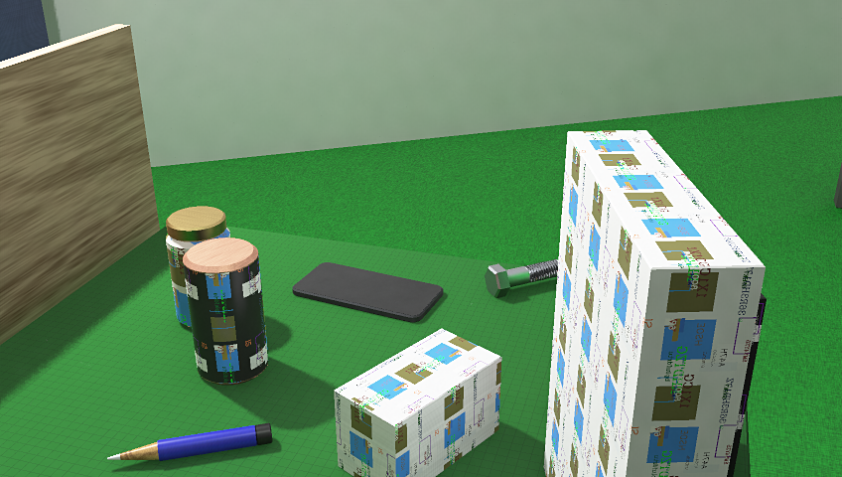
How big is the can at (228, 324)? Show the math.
Actual size: about 13.3 cm
Edge pixels: (218, 239), (236, 384)
Apparent size = sqrt((236 - 218)^2 + (384 - 239)^2) = 146 px
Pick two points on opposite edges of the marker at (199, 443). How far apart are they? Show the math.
Actual size: about 12.9 cm
Edge pixels: (107, 458), (271, 432)
Apparent size = sqrt((271 - 107)^2 + (458 - 432)^2) = 166 px
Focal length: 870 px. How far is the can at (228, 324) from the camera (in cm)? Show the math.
Distance = focal length * actual size / apparent size = 870 * 13.3 / 146 = 79.3 cm
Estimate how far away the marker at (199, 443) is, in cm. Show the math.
Distance = focal length * actual size / apparent size = 870 * 12.9 / 166 = 67.6 cm
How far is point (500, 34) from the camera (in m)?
3.313
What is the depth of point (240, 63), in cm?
306.7
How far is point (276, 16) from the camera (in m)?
3.038
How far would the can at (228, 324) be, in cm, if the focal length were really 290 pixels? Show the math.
Distance = focal length * actual size / apparent size = 290 * 13.3 / 146 = 26.4 cm
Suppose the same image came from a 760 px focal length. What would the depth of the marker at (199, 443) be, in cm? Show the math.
Distance = focal length * actual size / apparent size = 760 * 12.9 / 166 = 59.1 cm
